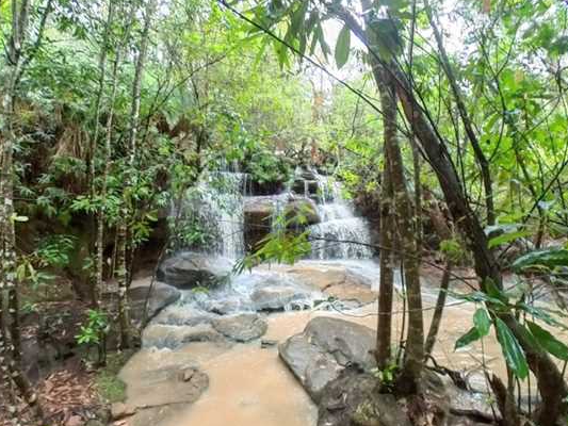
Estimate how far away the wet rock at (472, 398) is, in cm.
210.4
